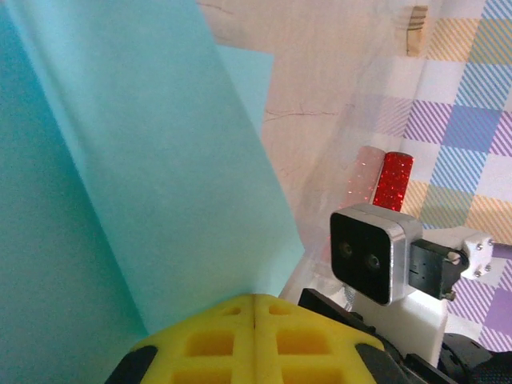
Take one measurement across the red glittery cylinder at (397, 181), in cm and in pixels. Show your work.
Real size ~ 3.8 cm
Opposite edges: (380, 176), (407, 184)
Apparent size = sqrt((407 - 380)**2 + (184 - 176)**2) = 28 px
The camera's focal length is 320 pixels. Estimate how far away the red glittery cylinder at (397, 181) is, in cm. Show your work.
Depth = focal length * real size / apparent size = 320 * 3.8 / 28 = 43.4 cm
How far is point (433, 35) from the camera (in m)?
0.670
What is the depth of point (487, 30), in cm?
62.9
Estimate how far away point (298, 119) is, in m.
0.144
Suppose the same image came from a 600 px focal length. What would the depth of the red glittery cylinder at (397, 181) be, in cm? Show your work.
Depth = focal length * real size / apparent size = 600 * 3.8 / 28 = 81.4 cm
